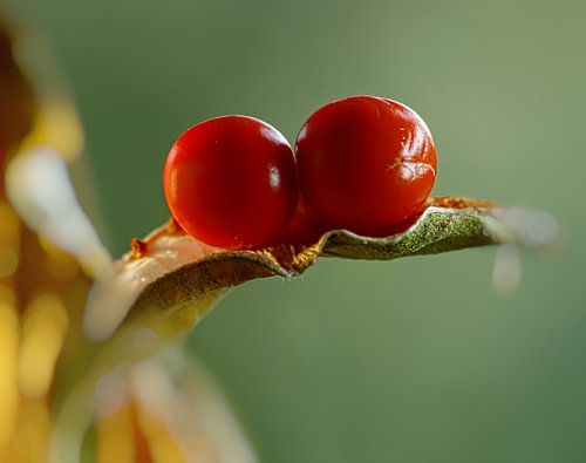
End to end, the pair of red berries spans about 1.4 cm.
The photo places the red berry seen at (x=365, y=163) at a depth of 6.2 cm.
